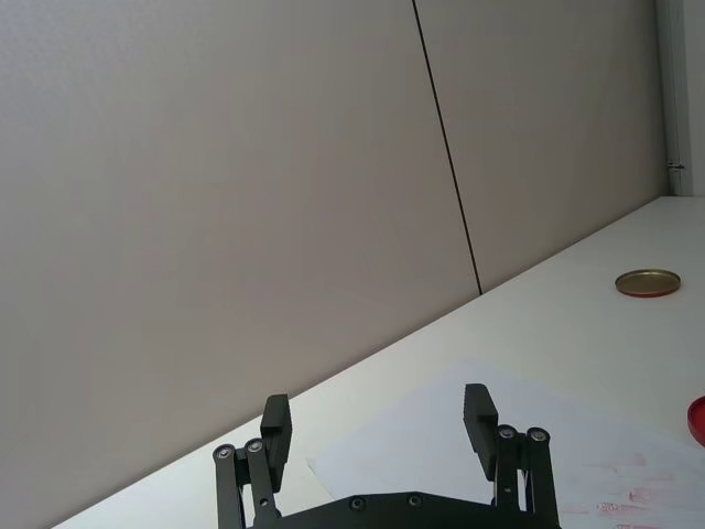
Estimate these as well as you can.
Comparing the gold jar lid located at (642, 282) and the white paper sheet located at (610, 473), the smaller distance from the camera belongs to the white paper sheet.
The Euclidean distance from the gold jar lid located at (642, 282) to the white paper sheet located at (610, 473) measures 0.31 metres.
